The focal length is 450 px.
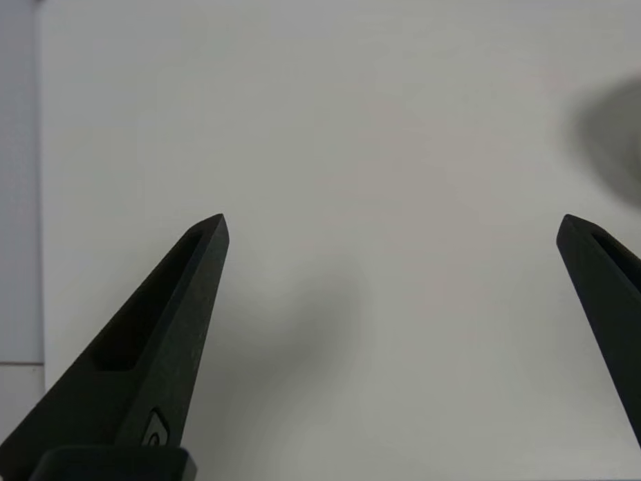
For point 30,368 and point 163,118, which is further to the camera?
point 163,118

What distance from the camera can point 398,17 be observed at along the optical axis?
39.3 cm

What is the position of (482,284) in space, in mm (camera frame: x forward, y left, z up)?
(306, -114, -31)

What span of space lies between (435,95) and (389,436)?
264 millimetres

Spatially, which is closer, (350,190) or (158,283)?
(158,283)

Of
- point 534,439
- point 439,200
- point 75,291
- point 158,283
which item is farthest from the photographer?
point 75,291

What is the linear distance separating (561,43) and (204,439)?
1.354 feet

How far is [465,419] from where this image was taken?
285 mm

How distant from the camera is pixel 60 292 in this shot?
40.5 cm

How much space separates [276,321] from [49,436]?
0.28 metres

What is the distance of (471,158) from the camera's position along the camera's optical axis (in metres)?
0.34

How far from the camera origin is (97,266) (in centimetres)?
40.2

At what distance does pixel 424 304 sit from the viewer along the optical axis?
1.028 feet

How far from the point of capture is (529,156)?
1.062ft

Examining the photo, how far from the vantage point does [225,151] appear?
40.1 cm

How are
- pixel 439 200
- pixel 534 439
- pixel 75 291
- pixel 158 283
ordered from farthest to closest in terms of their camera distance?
pixel 75 291 → pixel 439 200 → pixel 534 439 → pixel 158 283

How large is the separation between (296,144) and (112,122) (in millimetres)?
197

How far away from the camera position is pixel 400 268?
326 millimetres

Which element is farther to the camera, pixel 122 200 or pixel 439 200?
pixel 122 200

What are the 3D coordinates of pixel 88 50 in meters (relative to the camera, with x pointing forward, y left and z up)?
(0.488, 0.244, 0.201)

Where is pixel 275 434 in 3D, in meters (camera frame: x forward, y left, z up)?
(0.317, 0.031, -0.137)

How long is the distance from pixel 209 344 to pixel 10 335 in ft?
0.51

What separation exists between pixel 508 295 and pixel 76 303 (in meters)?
0.35
